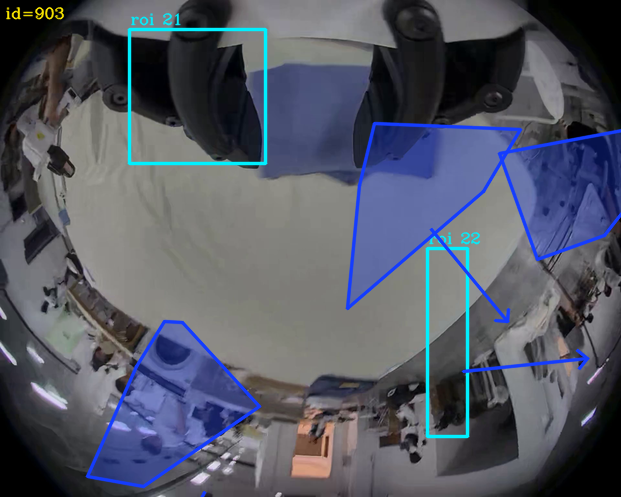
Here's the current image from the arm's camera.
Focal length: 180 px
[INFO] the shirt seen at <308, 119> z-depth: 0.19 m
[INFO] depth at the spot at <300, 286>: 0.36 m
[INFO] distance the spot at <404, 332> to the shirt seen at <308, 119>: 0.53 m
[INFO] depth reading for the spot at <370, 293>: 0.36 m
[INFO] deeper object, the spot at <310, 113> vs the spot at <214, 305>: The spot at <214, 305>
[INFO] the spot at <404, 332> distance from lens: 0.43 m
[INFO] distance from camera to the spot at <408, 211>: 0.25 m
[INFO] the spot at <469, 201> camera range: 0.23 m
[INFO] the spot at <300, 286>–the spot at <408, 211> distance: 0.24 m
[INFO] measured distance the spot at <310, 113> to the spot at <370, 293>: 0.33 m
